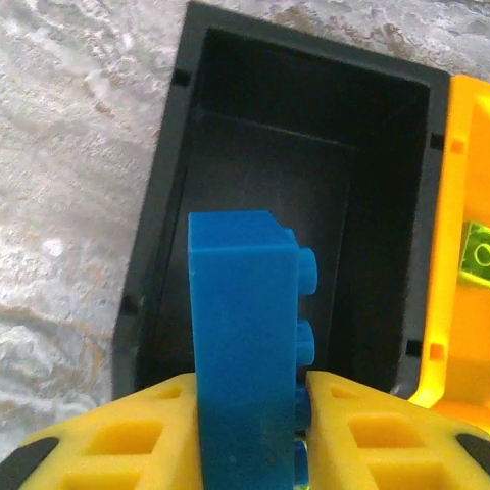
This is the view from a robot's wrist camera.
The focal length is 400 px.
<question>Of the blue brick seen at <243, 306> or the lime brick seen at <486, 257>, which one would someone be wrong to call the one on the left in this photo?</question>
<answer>the lime brick</answer>
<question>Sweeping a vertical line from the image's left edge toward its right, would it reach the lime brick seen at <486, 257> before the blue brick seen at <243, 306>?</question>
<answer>no</answer>
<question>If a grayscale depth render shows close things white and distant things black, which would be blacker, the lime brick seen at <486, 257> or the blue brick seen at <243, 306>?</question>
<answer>the lime brick</answer>
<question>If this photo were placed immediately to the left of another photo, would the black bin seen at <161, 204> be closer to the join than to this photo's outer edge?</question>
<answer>no</answer>
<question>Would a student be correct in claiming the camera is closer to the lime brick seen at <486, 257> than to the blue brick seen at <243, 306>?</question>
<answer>no</answer>
